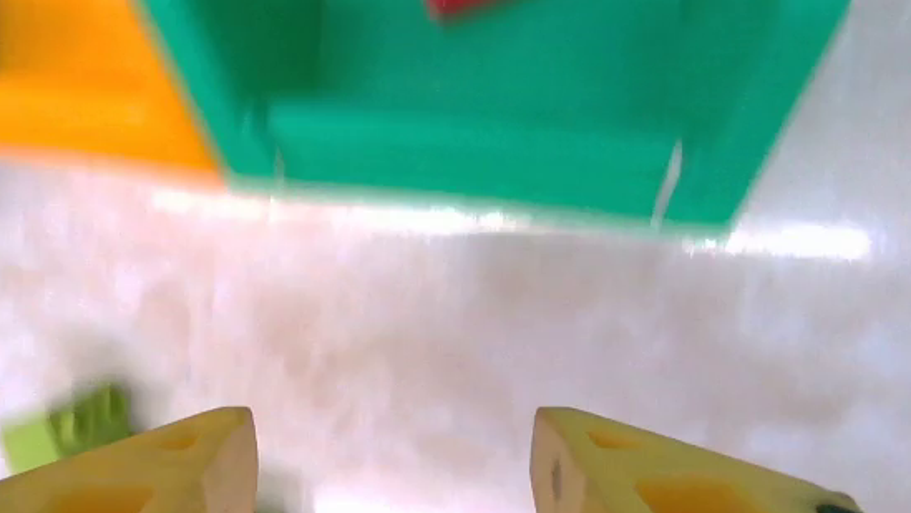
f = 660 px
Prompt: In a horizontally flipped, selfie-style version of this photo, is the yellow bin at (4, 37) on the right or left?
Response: Right

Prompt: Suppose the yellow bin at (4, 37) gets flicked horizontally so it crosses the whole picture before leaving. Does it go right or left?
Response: Right

